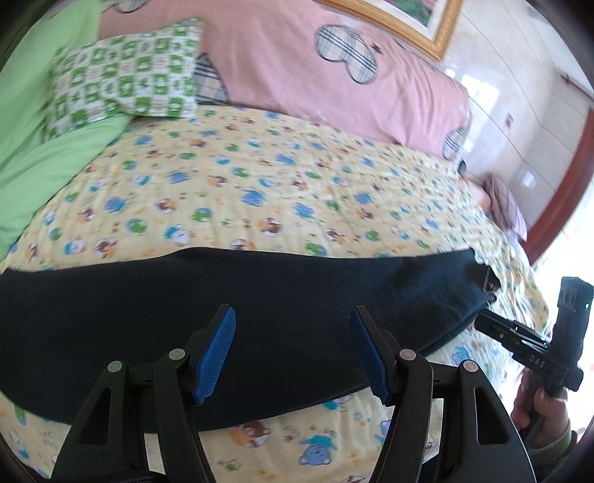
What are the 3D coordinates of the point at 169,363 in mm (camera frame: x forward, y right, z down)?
(65, -43, 40)

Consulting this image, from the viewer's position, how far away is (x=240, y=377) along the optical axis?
0.167 metres

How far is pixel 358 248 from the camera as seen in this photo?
34.8 cm

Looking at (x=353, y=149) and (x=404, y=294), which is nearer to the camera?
(x=404, y=294)

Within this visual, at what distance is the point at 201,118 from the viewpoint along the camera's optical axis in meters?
0.450

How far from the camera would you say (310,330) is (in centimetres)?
21.7

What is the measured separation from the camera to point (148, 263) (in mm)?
196

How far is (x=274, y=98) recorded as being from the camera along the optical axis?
0.507m

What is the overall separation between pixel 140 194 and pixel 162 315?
218 millimetres

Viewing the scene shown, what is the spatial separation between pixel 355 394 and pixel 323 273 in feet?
0.465

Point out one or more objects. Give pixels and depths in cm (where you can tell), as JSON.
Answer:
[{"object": "pink heart-print cover", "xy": [316, 67], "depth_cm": 46.5}, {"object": "green quilt", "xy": [41, 156]}, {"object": "yellow cartoon-print bedspread", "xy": [260, 186], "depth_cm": 37.8}, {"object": "green patterned pillow", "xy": [126, 74]}]

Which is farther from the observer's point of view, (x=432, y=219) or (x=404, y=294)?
(x=432, y=219)

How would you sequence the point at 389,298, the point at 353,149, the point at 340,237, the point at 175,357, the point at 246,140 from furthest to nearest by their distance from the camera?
1. the point at 353,149
2. the point at 246,140
3. the point at 340,237
4. the point at 389,298
5. the point at 175,357

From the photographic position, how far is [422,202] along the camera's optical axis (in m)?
0.497

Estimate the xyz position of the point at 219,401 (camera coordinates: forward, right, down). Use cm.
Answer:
(14.8, -5.8, 12.2)

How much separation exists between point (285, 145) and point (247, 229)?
0.267 metres

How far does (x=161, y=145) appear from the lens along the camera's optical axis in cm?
36.2

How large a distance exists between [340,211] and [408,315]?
22.7cm
